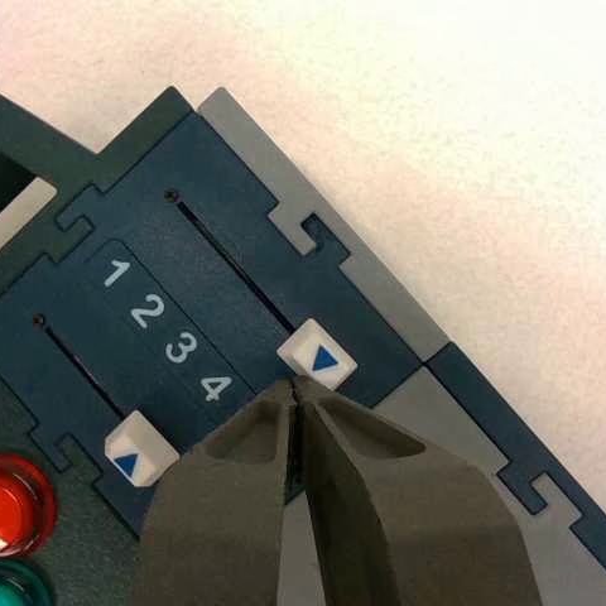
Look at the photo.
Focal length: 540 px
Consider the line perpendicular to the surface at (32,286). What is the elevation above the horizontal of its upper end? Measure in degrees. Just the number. 89
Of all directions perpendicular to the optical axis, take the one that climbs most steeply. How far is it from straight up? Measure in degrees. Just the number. 88
